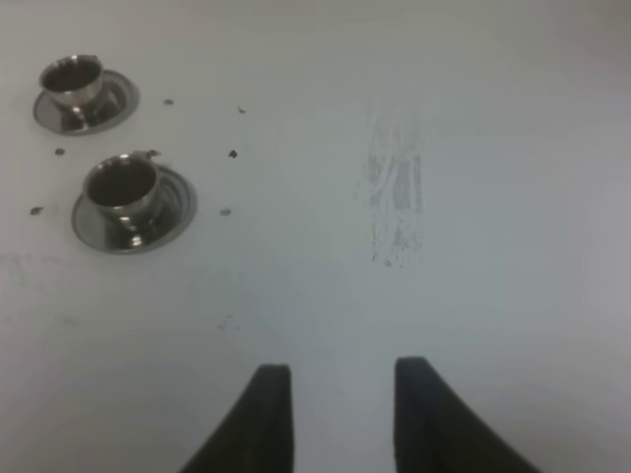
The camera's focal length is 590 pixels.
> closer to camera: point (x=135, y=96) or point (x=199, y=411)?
point (x=199, y=411)
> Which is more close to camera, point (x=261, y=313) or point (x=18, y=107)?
point (x=261, y=313)
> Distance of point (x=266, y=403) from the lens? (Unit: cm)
9.7
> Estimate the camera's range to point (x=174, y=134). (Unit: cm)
56.2
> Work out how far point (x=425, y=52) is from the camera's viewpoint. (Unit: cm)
62.5
